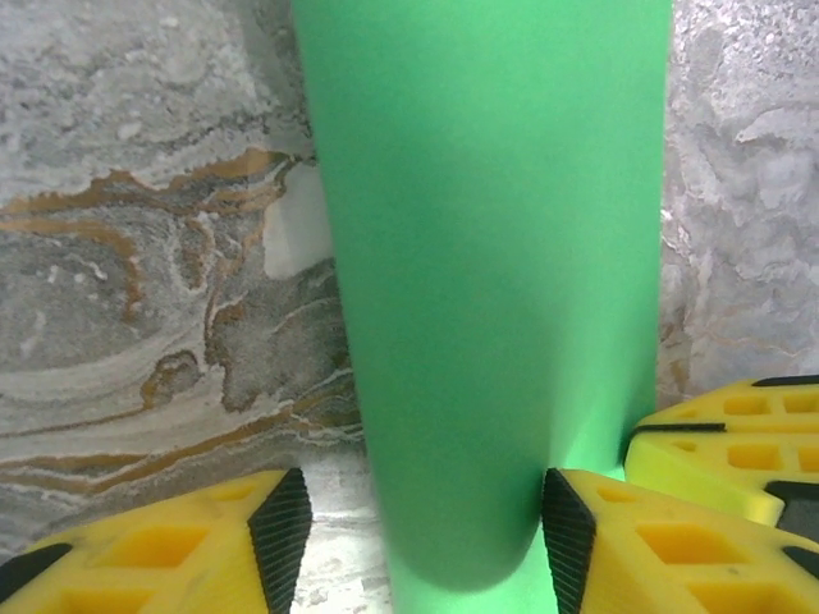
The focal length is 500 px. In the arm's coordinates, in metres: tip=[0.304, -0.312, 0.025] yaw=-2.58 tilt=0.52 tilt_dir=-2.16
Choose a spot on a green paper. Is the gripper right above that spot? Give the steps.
Green paper: at (498, 256)
Where the gripper would land: (411, 483)
Gap right in the image ≈ 0.015 m
Gap up in the image ≈ 0.043 m
Image right, in the arm's axes = (cos(yaw), sin(yaw)) = (cos(-2.58), sin(-2.58)) = (-0.846, -0.533)
Image up, in the arm's axes = (-sin(yaw), cos(yaw)) = (0.533, -0.846)
Move = gap right × image right + gap up × image up = 0.015 × (-0.846, -0.533) + 0.043 × (0.533, -0.846) = (0.010, -0.044) m
New position = tip + move = (0.304, -0.312) + (0.010, -0.044) = (0.314, -0.356) m
Distance to move = √(0.010² + (-0.044)²) = 0.045 m
Lined up (within 0.02 m)? 0.045 ≥ 0.02, so no
